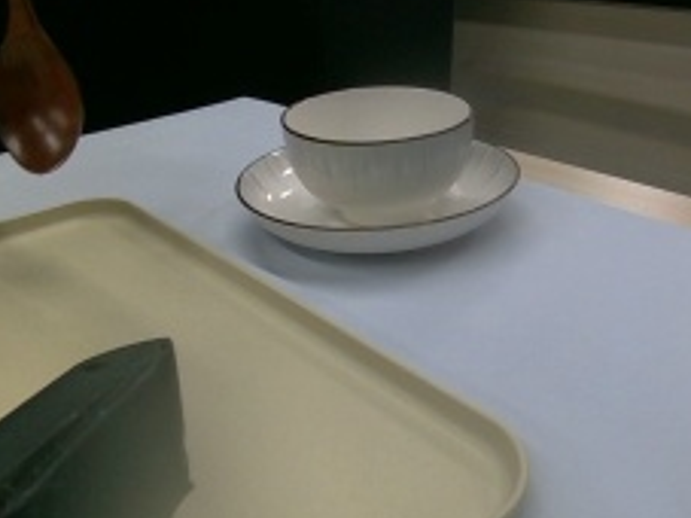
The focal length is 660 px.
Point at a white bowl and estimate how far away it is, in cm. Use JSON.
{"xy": [406, 172], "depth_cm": 36.4}
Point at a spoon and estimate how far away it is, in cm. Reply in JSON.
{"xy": [38, 111], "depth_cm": 32.1}
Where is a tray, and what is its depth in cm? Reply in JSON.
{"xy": [360, 476], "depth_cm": 24.0}
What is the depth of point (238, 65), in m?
1.065
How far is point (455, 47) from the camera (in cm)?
183.4
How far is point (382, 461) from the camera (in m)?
0.246
